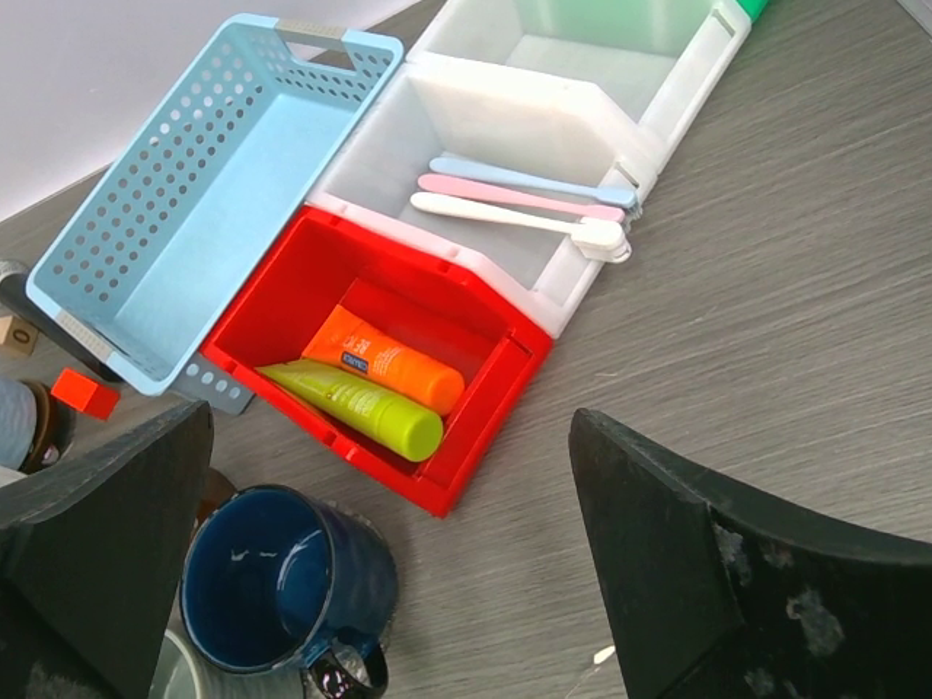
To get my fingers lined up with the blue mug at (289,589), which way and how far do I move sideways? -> Left by 6.2 cm.
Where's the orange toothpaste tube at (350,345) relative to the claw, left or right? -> Left.
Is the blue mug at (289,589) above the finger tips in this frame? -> No.
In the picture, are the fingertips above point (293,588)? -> Yes.
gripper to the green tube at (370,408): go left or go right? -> Left.
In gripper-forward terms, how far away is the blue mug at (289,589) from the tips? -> Approximately 4.6 cm.
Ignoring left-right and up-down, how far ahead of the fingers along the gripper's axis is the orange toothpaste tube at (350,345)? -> Approximately 18.1 cm.
